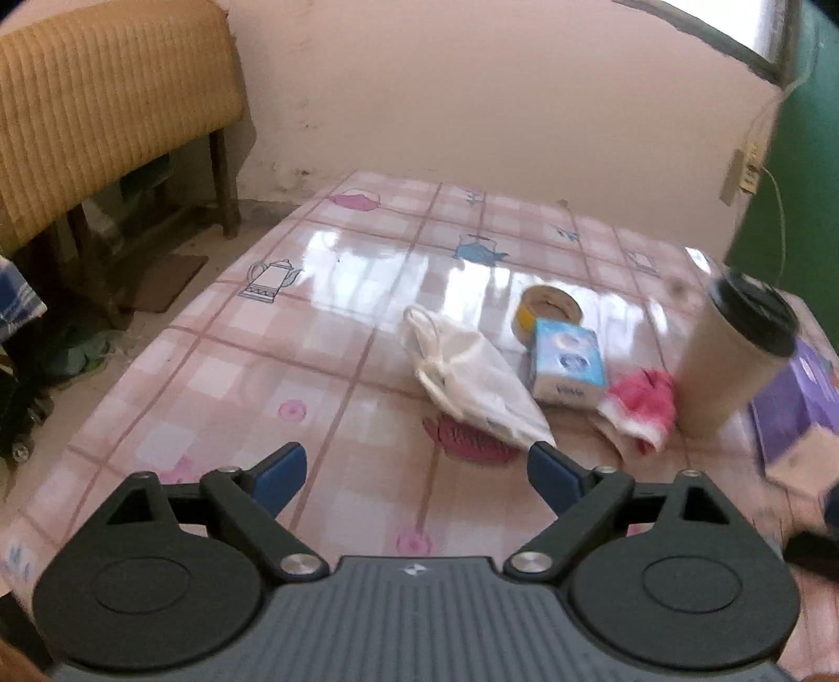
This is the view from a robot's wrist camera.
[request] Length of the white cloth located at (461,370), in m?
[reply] approx. 0.115 m
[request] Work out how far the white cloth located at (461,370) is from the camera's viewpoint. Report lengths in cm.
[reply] approx. 23.7 cm
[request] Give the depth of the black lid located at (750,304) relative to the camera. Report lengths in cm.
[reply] approx. 18.7 cm
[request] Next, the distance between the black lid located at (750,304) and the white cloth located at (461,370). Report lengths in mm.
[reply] approx. 201 mm
